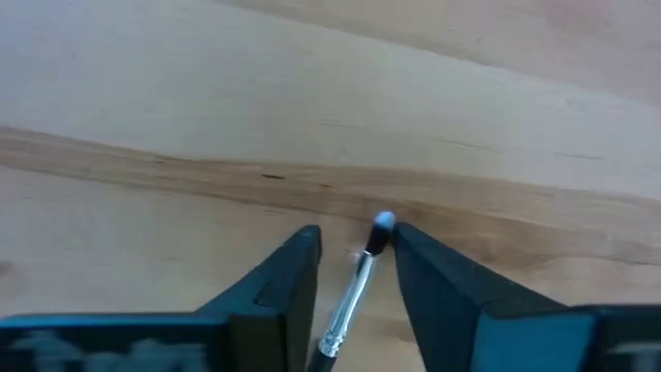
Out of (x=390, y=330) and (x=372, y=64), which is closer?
(x=372, y=64)

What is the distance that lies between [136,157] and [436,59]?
3.41 inches

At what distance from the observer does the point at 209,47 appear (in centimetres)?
8.7

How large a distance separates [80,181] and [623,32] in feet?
0.511

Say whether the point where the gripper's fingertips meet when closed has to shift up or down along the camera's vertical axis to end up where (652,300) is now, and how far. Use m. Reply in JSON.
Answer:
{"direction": "down", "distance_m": 0.022}

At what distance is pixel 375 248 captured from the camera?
4.10 inches

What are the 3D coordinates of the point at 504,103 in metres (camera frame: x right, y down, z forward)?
(0.050, -0.023, 0.094)

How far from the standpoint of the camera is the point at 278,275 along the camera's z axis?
6.9 centimetres

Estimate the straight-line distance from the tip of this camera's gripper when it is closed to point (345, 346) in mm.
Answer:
38

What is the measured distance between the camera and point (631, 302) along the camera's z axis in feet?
0.379

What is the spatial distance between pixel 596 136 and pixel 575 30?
3.1 centimetres

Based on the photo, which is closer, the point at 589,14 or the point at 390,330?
the point at 589,14

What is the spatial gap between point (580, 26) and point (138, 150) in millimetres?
125

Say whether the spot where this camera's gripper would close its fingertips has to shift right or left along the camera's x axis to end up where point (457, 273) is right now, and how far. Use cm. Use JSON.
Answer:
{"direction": "right", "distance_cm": 1.7}

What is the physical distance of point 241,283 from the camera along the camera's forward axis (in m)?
0.066

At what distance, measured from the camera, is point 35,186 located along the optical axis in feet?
0.310

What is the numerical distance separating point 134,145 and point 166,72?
2.2 cm

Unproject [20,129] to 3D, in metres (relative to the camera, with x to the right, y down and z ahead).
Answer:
(-0.083, -0.015, 0.090)

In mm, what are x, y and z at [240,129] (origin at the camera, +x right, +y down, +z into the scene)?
(-24, -15, 93)

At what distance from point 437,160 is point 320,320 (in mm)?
63

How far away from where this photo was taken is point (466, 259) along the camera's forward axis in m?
0.079

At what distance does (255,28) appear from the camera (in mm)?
86

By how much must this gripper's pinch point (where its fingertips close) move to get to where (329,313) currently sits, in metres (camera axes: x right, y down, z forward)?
(-0.010, 0.024, 0.001)

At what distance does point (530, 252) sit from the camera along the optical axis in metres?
0.108
